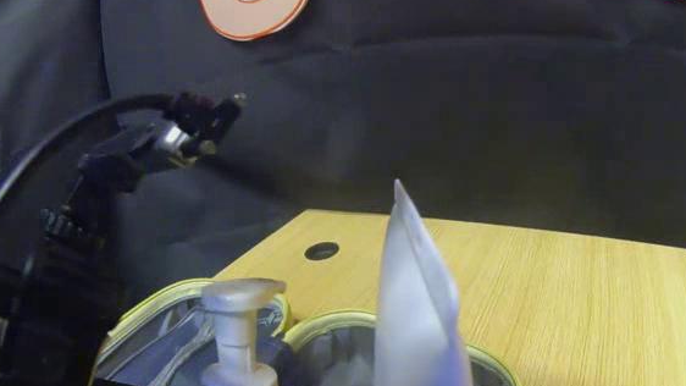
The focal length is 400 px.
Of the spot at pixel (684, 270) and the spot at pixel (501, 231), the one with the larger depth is the spot at pixel (501, 231).
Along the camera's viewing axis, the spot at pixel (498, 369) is 0.227 m out.
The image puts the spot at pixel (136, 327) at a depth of 0.360 m.
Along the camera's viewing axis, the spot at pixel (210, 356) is 0.334 m out.
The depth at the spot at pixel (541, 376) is 0.272 m.
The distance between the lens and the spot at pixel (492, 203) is 0.509 m.
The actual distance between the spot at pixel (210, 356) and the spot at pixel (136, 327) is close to 0.103 m.
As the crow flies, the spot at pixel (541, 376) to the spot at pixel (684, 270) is 0.286 m.
